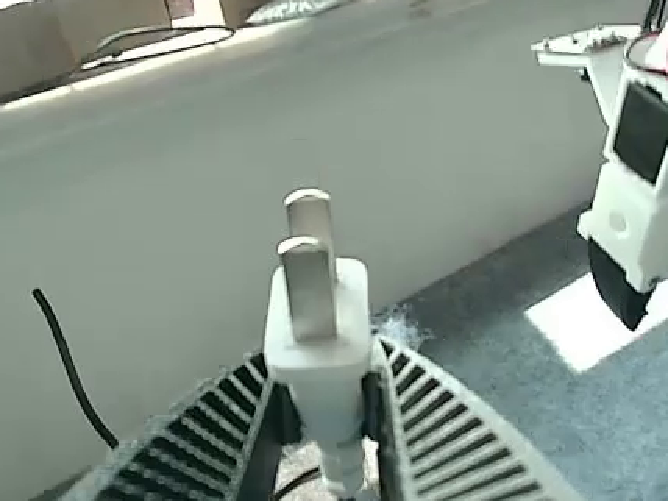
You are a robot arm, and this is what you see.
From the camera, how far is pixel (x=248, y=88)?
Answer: 0.505 m.
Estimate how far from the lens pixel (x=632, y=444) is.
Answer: 0.370 m.
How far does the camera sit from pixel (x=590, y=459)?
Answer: 0.369 m.
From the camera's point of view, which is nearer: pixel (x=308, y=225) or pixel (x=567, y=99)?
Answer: Pixel (x=308, y=225).
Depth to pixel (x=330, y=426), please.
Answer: 0.124 m.
